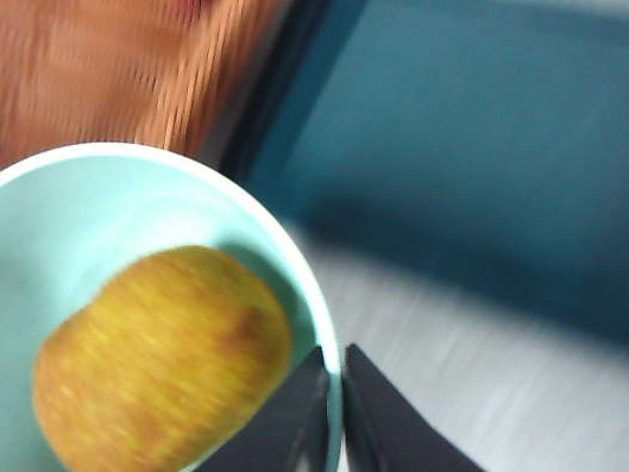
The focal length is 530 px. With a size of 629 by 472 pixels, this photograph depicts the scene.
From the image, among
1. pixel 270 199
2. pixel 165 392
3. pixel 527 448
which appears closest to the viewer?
pixel 165 392

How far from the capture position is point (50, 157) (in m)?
0.131

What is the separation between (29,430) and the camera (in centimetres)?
15.8

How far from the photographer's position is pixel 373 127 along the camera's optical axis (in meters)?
0.271

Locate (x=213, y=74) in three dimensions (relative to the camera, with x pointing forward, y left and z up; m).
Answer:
(0.262, 0.049, 0.078)

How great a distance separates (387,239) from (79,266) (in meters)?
0.138

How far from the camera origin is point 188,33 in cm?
31.8

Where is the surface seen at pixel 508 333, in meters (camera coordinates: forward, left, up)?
(0.229, -0.084, -0.042)

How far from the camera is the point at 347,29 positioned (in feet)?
0.954

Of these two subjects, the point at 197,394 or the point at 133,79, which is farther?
the point at 133,79

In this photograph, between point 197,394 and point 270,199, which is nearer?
point 197,394

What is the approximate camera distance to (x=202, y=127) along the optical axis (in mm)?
296

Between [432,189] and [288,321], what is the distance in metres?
0.135

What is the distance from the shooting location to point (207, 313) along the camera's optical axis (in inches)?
5.14

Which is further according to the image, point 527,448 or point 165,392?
point 527,448

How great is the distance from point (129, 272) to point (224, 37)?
0.516 feet

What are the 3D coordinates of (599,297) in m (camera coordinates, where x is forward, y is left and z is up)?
(0.219, -0.118, -0.026)

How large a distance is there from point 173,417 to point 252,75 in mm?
218

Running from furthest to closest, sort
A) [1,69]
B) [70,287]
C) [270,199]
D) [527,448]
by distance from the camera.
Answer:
[1,69], [270,199], [527,448], [70,287]

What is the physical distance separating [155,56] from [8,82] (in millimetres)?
103

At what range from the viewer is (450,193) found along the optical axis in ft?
0.821

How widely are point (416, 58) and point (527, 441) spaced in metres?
0.187

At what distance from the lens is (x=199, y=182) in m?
0.123
